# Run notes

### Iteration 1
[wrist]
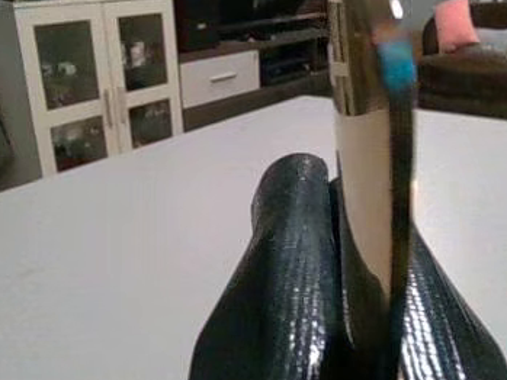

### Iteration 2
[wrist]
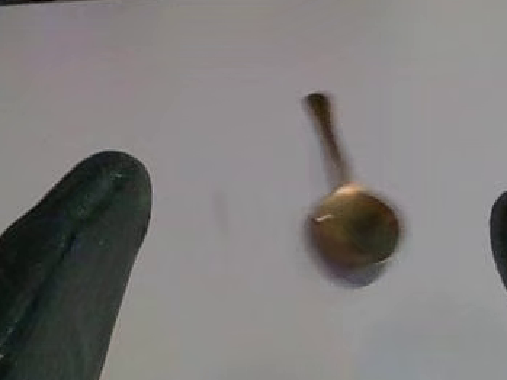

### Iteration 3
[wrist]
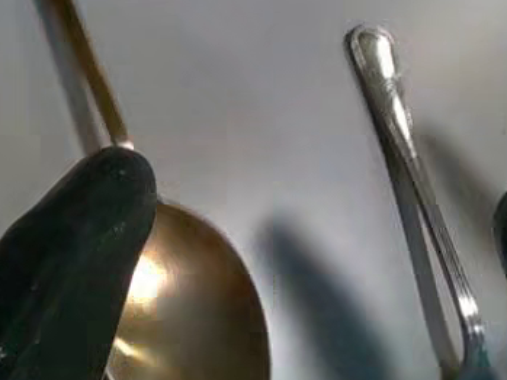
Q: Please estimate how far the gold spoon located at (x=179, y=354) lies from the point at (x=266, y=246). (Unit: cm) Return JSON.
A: {"result_cm": 4.6}
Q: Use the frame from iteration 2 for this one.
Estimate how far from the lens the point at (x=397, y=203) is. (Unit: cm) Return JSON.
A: {"result_cm": 29.6}
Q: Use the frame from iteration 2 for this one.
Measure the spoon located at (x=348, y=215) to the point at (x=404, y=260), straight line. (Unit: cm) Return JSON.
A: {"result_cm": 3.6}
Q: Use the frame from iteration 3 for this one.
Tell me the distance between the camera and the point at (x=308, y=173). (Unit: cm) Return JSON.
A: {"result_cm": 18.4}
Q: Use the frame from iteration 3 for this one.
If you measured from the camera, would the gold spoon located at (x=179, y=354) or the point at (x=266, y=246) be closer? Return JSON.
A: {"result": "gold spoon located at (x=179, y=354)"}
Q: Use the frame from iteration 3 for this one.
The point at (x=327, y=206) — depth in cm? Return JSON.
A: {"result_cm": 18.3}
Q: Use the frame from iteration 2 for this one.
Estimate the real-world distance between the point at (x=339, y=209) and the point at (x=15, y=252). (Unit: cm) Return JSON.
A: {"result_cm": 22.3}
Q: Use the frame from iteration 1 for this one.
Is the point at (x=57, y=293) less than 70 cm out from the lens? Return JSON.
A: {"result": true}
